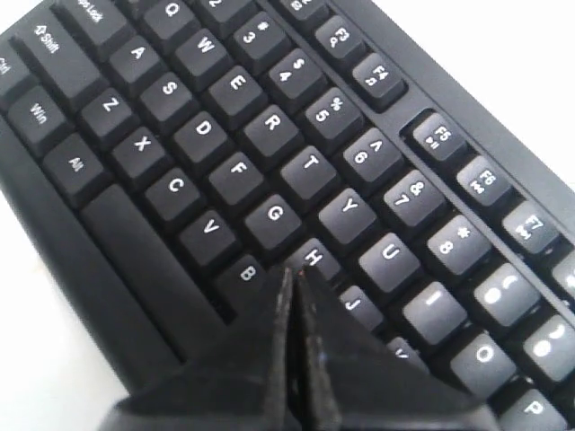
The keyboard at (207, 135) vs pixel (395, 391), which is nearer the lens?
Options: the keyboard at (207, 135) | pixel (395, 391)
pixel (395, 391)
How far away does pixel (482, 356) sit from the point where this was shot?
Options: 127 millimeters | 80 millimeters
127 millimeters
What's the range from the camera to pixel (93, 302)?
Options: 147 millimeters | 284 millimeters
147 millimeters
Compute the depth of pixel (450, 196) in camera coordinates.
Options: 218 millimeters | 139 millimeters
139 millimeters
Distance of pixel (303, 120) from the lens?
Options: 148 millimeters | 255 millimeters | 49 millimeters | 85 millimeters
148 millimeters
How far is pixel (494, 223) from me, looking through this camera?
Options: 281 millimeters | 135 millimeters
135 millimeters
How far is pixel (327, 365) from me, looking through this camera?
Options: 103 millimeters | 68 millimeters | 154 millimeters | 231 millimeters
68 millimeters
